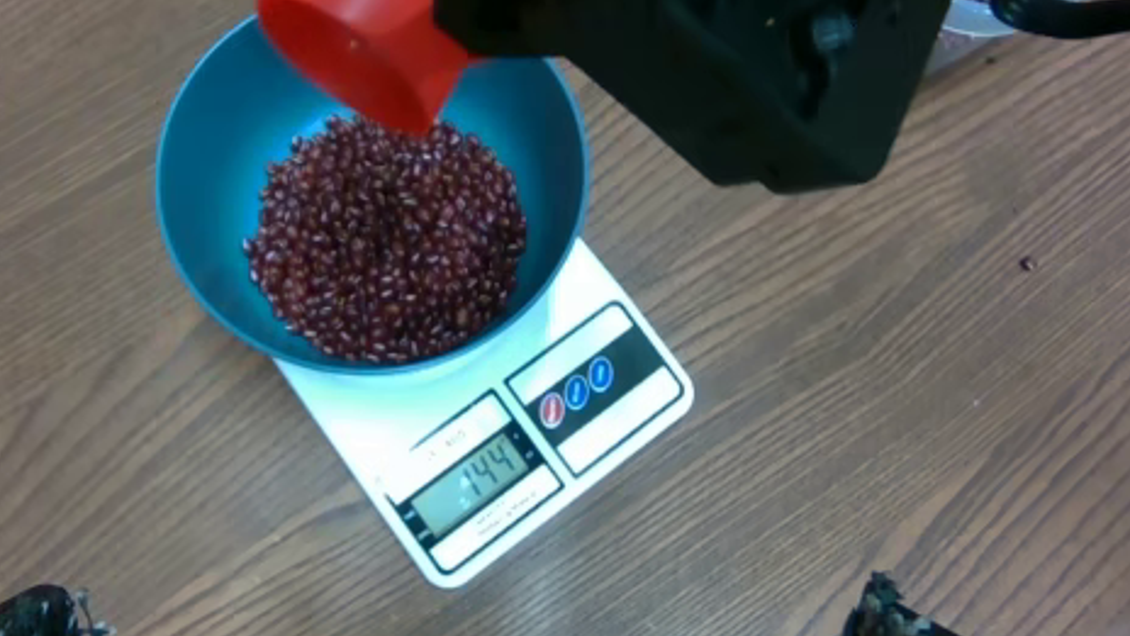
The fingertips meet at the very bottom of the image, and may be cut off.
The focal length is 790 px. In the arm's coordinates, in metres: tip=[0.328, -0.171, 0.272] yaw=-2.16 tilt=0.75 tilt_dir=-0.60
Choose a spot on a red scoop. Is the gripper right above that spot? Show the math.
Red scoop: pixel (347, 1)
Spot straight below the gripper: (459, 602)
Error right in the picture ≈ -0.034 m
Error up in the picture ≈ 0.160 m
Picture right, in the arm's axes = (cos(yaw), sin(yaw)) = (cos(-2.16), sin(-2.16)) = (-0.556, -0.831)
Picture up, in the arm's axes = (-sin(yaw), cos(yaw)) = (0.831, -0.556)
Move = error right × picture right + error up × picture up = -0.034 × (-0.556, -0.831) + 0.160 × (0.831, -0.556) = (0.152, -0.061) m
Goal = tip + move = (0.328, -0.171) + (0.152, -0.061) = (0.480, -0.232) m
Length of the move = √(0.152² + (-0.061)²) = 0.164 m
Lined up (within 0.02 m)? 0.164 ≥ 0.02, so no
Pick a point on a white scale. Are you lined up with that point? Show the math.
White scale: pixel (480, 437)
Spot straight below the gripper: (459, 602)
Error right in the picture ≈ 0.009 m
Error up in the picture ≈ 0.072 m
Picture right, in the arm's axes = (cos(yaw), sin(yaw)) = (cos(-2.16), sin(-2.16)) = (-0.556, -0.831)
Picture up, in the arm's axes = (-sin(yaw), cos(yaw)) = (0.831, -0.556)
Move = error right × picture right + error up × picture up = 0.009 × (-0.556, -0.831) + 0.072 × (0.831, -0.556) = (0.055, -0.048) m
Goal = tip + move = (0.328, -0.171) + (0.055, -0.048) = (0.383, -0.219) m
Length of the move = √(0.055² + (-0.048)²) = 0.073 m
Lined up (within 0.02 m)? 0.073 ≥ 0.02, so no
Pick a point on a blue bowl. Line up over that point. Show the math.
Blue bowl: pixel (249, 103)
Spot straight below the gripper: (459, 602)
Error right in the picture ≈ -0.094 m
Error up in the picture ≈ 0.205 m
Picture right, in the arm's axes = (cos(yaw), sin(yaw)) = (cos(-2.16), sin(-2.16)) = (-0.556, -0.831)
Picture up, in the arm's axes = (-sin(yaw), cos(yaw)) = (0.831, -0.556)
Move = error right × picture right + error up × picture up = -0.094 × (-0.556, -0.831) + 0.205 × (0.831, -0.556) = (0.223, -0.036) m
Goal = tip + move = (0.328, -0.171) + (0.223, -0.036) = (0.551, -0.207) m
Length of the move = √(0.223² + (-0.036)²) = 0.226 m
Lined up before moving (within 0.02 m)? 0.226 ≥ 0.02, so no
